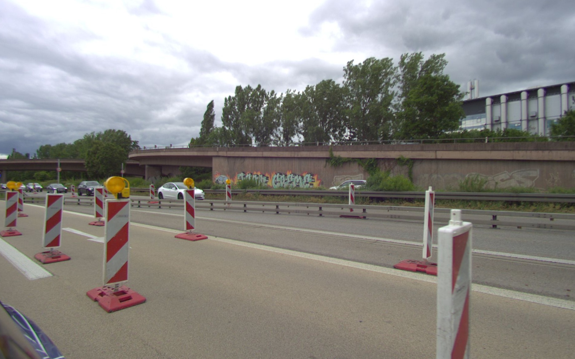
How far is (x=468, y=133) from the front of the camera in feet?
136

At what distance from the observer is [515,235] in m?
8.08

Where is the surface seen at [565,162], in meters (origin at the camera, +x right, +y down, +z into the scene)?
(18.30, -1.08, 21.11)

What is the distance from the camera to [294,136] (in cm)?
5540

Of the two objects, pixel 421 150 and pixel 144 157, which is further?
pixel 144 157

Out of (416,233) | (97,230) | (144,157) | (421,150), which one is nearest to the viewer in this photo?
(416,233)

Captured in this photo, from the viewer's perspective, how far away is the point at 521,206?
12.8 meters

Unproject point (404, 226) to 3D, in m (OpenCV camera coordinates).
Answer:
(3.64, 1.43, 9.90)

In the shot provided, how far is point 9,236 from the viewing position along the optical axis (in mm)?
8756

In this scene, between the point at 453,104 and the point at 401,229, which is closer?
the point at 401,229

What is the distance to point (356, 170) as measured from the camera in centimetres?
3088

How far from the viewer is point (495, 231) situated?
8.77 metres

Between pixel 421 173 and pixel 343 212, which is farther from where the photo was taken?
pixel 421 173

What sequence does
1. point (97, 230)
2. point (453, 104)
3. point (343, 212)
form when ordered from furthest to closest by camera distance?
point (453, 104), point (343, 212), point (97, 230)

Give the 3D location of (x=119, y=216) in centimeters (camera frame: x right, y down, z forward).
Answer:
(-765, 163, 1413)

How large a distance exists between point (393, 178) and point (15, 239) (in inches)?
594

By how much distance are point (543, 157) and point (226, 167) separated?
34.3 metres

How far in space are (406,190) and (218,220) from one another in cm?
945

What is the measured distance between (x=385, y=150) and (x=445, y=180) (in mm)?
5583

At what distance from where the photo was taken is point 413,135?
36.8m

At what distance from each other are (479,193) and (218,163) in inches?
1434

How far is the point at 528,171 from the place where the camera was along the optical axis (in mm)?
22303

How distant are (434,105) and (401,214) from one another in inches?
1132
